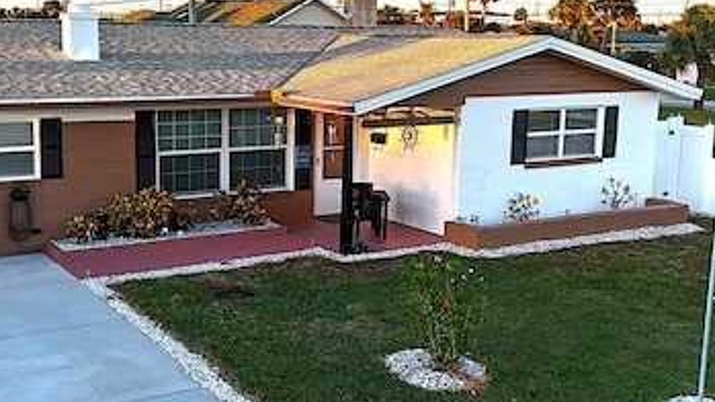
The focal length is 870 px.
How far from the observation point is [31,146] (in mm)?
11770

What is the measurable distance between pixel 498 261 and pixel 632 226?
343 centimetres

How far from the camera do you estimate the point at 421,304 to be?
792cm

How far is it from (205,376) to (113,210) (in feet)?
17.2

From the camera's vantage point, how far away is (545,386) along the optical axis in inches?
300

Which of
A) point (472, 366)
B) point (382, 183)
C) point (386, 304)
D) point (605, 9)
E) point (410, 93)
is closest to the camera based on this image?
point (472, 366)

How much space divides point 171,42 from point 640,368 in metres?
9.98

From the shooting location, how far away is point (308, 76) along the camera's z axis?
45.4ft

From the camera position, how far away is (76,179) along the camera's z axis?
12.2 m

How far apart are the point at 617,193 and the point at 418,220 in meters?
3.49

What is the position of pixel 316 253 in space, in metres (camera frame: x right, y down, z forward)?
(-0.58, 0.74, 12.27)

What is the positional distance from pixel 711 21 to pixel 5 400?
3835 cm

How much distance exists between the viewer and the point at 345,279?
35.8 feet

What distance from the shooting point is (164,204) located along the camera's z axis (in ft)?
41.0

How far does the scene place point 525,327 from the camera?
9246mm

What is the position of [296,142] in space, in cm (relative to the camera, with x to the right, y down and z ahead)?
(-100, -94, 1403)

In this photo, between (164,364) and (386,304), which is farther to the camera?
(386,304)

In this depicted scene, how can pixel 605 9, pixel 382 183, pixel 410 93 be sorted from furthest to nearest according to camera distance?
pixel 605 9 → pixel 382 183 → pixel 410 93

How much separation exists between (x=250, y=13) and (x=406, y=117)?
24070 mm

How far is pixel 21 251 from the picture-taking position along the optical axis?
38.9 ft

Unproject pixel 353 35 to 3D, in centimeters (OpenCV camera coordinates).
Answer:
(-9, -330, 1750)

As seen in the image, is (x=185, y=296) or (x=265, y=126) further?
(x=265, y=126)

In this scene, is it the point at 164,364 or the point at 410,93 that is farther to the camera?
the point at 410,93
